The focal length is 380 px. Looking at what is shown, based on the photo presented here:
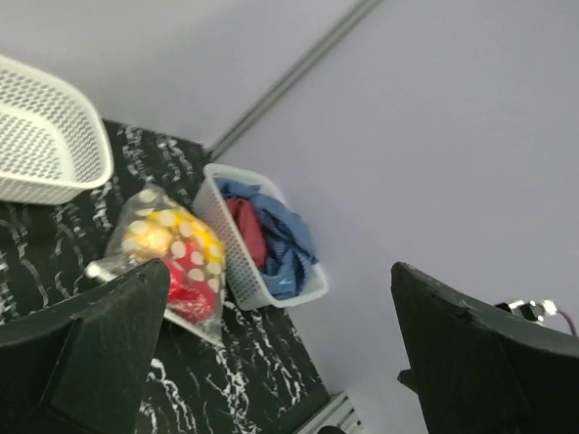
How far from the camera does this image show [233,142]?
1.084m

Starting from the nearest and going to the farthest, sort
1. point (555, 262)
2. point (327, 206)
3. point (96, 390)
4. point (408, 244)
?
point (96, 390) < point (555, 262) < point (408, 244) < point (327, 206)

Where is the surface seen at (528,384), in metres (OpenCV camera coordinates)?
(0.042, 0.029, 0.066)

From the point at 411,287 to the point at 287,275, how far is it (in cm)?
71.4

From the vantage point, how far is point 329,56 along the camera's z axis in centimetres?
94.3

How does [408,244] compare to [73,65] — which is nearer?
[73,65]

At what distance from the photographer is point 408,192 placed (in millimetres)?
843

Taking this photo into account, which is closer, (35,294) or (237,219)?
(35,294)

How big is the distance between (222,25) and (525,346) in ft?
2.717

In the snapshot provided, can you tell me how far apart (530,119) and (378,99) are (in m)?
0.312

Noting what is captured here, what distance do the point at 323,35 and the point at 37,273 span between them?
2.578ft

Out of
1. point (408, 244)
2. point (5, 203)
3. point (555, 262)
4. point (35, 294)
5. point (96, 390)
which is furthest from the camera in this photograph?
point (408, 244)

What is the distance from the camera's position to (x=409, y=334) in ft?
0.416

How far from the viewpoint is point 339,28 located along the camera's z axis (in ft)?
3.006

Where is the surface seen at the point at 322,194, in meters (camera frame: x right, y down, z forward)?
(0.081, -0.057, 0.948)

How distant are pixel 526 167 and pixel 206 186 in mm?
639

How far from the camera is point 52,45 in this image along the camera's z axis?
0.641m

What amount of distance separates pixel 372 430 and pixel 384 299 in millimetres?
309

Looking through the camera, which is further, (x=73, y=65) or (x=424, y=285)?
(x=73, y=65)

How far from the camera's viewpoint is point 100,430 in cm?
9.4

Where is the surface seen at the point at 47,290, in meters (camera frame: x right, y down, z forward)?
(-0.336, 0.103, 0.521)

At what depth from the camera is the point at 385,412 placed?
0.859 meters

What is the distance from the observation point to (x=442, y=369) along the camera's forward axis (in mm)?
100
